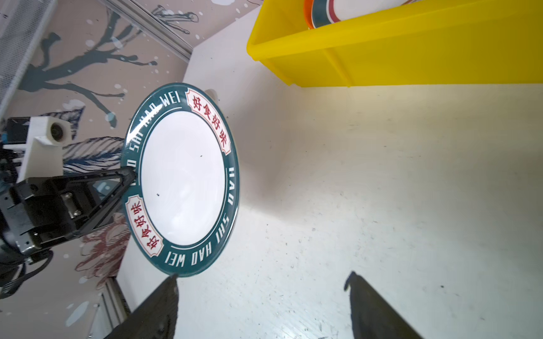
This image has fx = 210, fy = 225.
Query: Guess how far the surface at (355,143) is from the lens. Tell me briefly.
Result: Maybe 24.4 cm.
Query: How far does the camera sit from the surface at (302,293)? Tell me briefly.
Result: Looks like 23.6 cm.
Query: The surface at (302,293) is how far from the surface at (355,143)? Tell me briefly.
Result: 16.6 cm or so.
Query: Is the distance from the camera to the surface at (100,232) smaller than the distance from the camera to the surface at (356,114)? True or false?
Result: False
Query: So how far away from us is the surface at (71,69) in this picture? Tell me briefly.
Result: Close to 53.3 cm.
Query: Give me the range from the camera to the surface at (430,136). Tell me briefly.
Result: It's roughly 20.0 cm from the lens.
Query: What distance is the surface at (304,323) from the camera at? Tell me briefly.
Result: It's roughly 22.6 cm from the lens.
